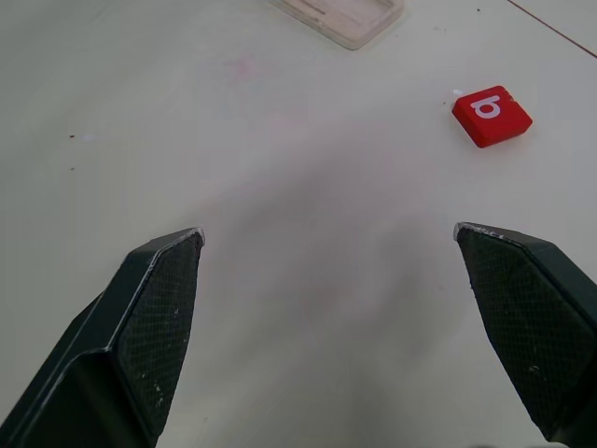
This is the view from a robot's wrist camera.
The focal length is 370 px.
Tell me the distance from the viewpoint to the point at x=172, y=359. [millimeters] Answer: The camera is 76 millimeters from the point at x=172, y=359.
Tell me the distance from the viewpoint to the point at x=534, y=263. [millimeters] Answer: The camera is 69 millimeters from the point at x=534, y=263.
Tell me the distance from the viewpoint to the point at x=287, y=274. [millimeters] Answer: The camera is 155 millimeters from the point at x=287, y=274.
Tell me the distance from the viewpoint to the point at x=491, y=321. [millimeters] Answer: The camera is 85 millimeters from the point at x=491, y=321.
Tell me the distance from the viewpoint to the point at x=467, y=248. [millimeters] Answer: The camera is 96 millimeters from the point at x=467, y=248.
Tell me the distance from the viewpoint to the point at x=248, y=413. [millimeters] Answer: The camera is 119 millimeters from the point at x=248, y=413.
